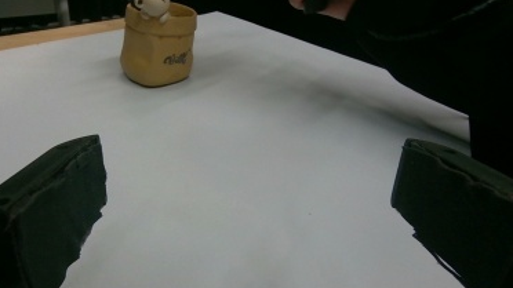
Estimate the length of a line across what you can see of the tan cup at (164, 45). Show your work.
Actual size: about 7.3 cm
Opposite edges: (125, 41), (192, 48)
Size in the image = sqrt((192 - 125)^2 + (48 - 41)^2) = 67 px
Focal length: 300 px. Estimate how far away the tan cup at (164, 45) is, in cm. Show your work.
Distance from the camera = focal length * actual size / size in the image = 300 * 7.3 / 67 = 32.7 cm
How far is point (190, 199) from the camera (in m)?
0.21
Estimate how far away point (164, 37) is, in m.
0.31
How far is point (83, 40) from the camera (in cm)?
41.3
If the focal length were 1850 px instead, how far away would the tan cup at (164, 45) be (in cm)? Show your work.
Distance from the camera = focal length * actual size / size in the image = 1850 * 7.3 / 67 = 201.6 cm
